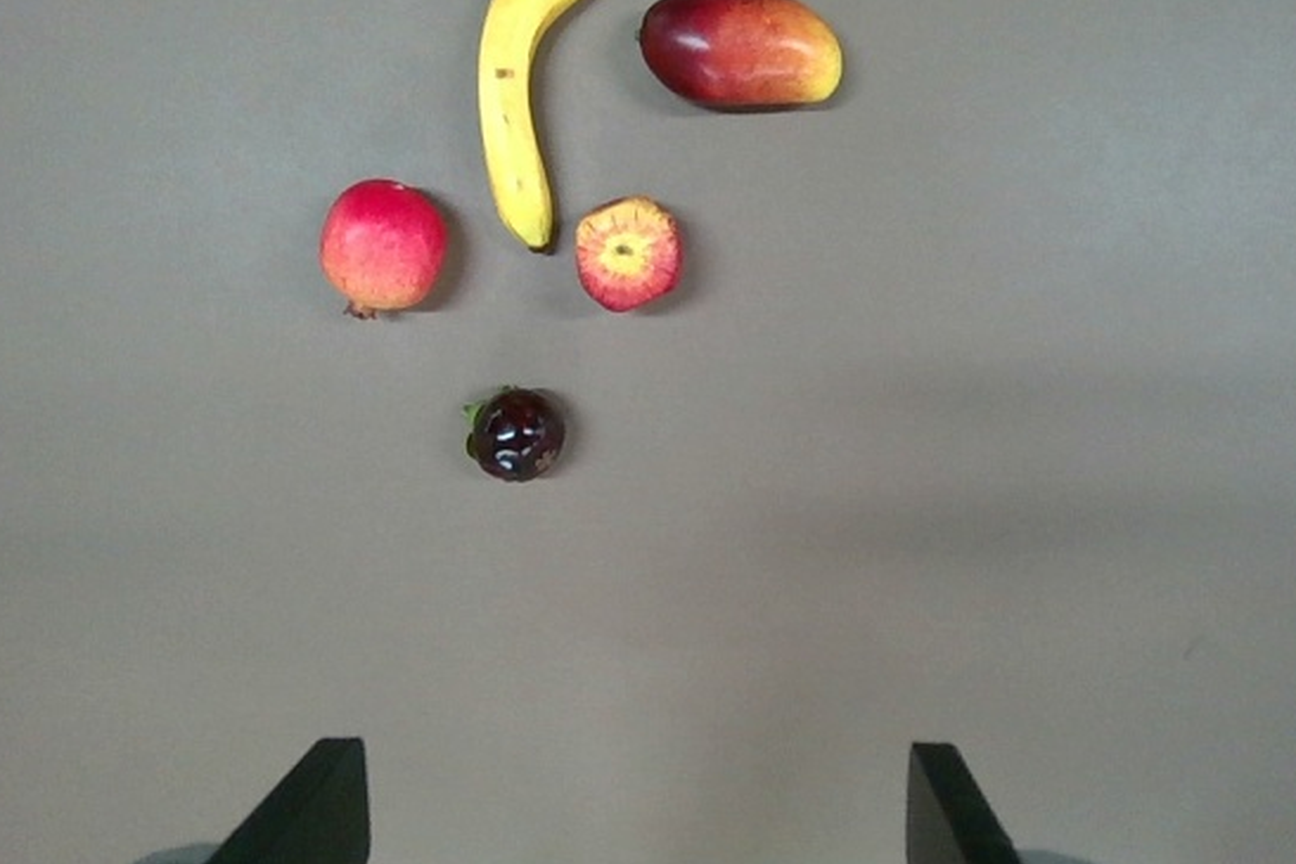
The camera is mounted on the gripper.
Question: If a waterline drawn on the image rose steadily from its bottom edge, which of the larger red-pink fruit at (385, 249) or the small dark fruit at (515, 436) would it reach first?
Answer: the small dark fruit

Question: From the camera's view, which side of the larger red-pink fruit at (385, 249) should I push, left or right, to slide it toward the red-yellow mango-like fruit at (742, 48)?
Answer: left

Question: Told to pick the object farther right in the photo, which should the robot choose: the larger red-pink fruit at (385, 249) or the apple at (626, 254)?
Answer: the apple

Question: If the items were listed from top to bottom as they appear in the image, would the small dark fruit at (515, 436) come before the apple at (626, 254)?
Answer: no

Question: If someone named the wrong side of the red-yellow mango-like fruit at (742, 48) for the small dark fruit at (515, 436) from the camera's view, which side would the error say: left or right?
Answer: right

